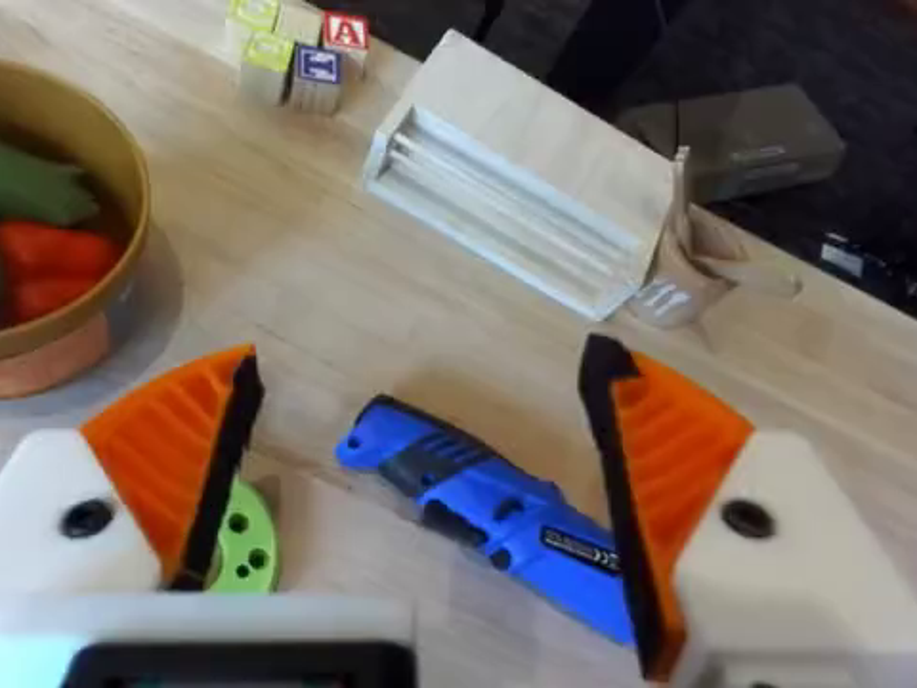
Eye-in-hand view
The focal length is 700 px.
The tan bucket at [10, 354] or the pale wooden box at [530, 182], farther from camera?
the pale wooden box

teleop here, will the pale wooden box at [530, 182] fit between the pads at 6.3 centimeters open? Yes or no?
no

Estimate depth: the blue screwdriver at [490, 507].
34 centimeters

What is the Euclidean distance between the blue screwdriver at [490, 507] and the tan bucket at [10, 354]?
22 centimeters

